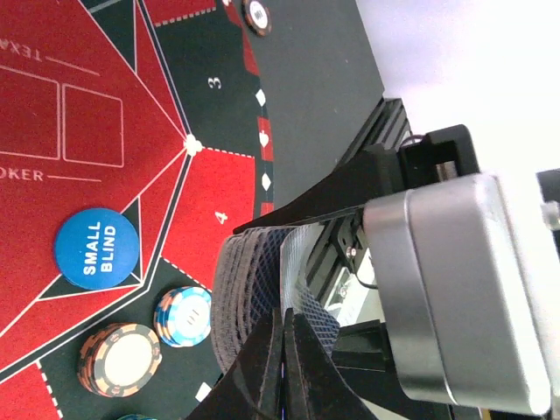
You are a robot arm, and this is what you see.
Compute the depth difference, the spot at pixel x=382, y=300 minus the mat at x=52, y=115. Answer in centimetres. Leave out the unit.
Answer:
-12.4
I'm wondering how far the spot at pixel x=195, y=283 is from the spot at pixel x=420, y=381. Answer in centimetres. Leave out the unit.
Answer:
21.5
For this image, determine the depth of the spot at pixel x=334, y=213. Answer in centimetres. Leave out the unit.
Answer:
13.5
